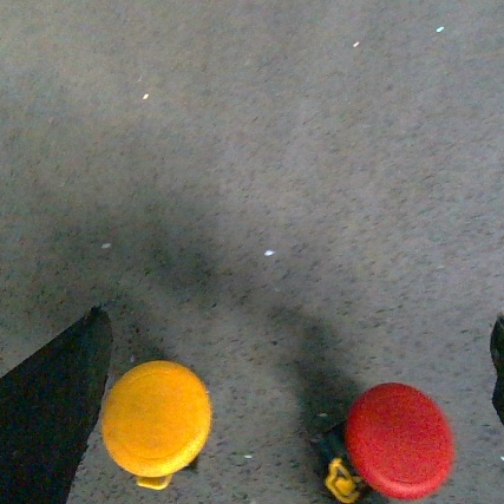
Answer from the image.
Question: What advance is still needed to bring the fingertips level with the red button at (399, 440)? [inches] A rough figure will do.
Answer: 1in.

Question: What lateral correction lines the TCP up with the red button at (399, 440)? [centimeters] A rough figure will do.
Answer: About 4cm right, I think.

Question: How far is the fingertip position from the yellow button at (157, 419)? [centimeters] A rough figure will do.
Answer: Around 8cm, I'd say.

